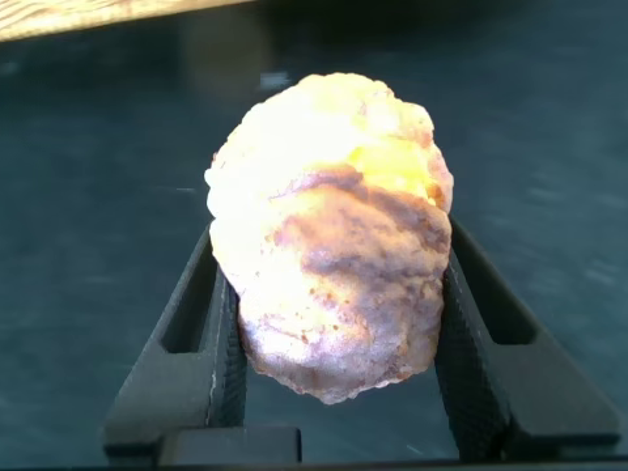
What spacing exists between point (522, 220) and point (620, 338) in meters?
0.09

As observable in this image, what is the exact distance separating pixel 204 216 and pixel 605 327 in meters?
0.20

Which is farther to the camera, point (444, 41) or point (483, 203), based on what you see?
point (483, 203)

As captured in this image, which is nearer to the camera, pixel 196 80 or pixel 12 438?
pixel 196 80

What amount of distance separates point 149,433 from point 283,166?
0.171 feet

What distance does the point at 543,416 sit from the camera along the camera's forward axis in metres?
0.07

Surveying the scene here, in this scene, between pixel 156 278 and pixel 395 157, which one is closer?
pixel 395 157

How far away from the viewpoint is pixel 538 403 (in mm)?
67

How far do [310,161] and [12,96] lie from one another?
124 millimetres

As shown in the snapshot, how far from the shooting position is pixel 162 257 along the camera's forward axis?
166 millimetres

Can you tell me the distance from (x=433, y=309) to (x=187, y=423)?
52 millimetres

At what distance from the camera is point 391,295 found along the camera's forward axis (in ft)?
0.27

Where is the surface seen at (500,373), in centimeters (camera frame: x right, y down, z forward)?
(3.1, 2.3, 7.2)

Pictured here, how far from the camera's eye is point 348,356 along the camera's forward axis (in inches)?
3.16

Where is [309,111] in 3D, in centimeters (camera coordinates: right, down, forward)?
(-0.1, -2.7, 9.2)

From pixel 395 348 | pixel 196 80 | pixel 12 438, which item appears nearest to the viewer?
pixel 395 348

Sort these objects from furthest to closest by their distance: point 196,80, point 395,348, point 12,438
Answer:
point 12,438, point 196,80, point 395,348

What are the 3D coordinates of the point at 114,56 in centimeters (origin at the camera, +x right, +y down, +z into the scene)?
(-7.0, -6.3, 14.4)

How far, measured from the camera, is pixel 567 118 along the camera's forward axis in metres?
0.18

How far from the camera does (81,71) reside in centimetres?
14.3

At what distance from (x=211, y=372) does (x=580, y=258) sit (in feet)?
0.65

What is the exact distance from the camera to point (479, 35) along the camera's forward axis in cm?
16.8

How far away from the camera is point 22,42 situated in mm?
138
